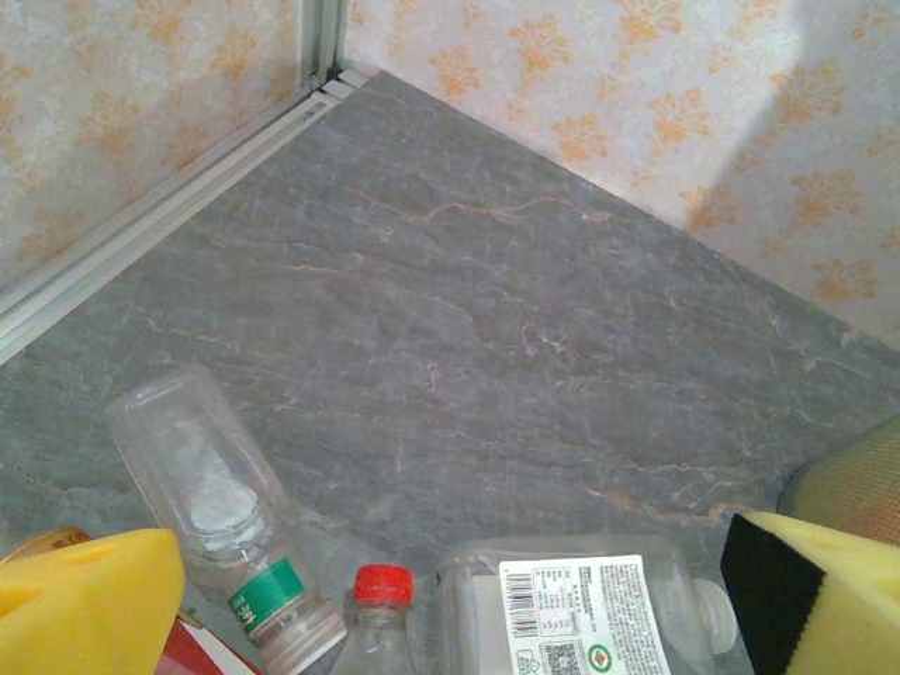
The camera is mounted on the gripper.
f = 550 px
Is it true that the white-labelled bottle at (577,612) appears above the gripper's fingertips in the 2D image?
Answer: No.
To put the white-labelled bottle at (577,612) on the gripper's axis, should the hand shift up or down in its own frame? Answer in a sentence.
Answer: In the gripper's own frame, pointing straight at the white-labelled bottle at (577,612) requires the gripper to move down.
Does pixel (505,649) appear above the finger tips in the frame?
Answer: No.
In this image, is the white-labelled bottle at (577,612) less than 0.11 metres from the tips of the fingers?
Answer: no
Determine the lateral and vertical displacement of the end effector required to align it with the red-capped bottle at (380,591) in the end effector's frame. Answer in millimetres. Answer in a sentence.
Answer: In the gripper's own frame, pointing the fingers straight at the red-capped bottle at (380,591) calls for a shift of 34 millimetres to the left and 161 millimetres down.
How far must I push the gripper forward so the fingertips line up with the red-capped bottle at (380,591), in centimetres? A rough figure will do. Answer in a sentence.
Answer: Along the tool axis, the red-capped bottle at (380,591) sits beyond the tool tip by 12 centimetres.
